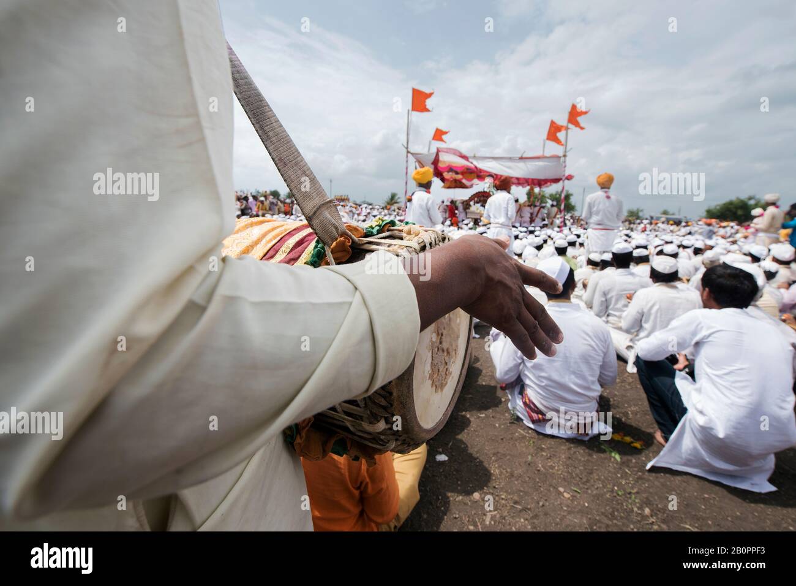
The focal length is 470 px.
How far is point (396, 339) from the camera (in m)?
0.532
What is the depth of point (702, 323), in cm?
172.9
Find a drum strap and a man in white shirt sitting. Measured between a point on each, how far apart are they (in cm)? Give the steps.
Drum strap: pixel (287, 158), depth ≈ 66.7 cm
Man in white shirt sitting: pixel (563, 373), depth ≈ 190.2 cm
Gap in the image plane ≈ 97.5 cm
Depth gap = 190.2 - 66.7 = 123.5 cm
Distance = sqrt(gap in the image plane^2 + depth gap^2) = sqrt(97.5^2 + 123.5^2) = 157.3 cm
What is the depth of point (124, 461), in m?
0.455
